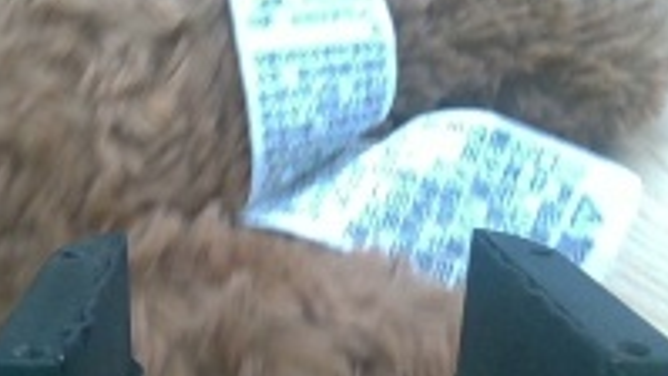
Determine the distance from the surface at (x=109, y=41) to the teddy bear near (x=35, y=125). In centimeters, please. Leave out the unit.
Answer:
2.2
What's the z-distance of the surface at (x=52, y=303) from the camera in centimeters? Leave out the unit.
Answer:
7.5
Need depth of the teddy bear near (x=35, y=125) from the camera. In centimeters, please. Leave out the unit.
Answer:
13.0
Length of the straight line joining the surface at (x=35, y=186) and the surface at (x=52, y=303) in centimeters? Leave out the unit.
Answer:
5.6
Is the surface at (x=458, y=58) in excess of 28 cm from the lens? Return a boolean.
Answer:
False
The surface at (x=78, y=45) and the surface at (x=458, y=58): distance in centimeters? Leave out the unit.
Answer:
8.9
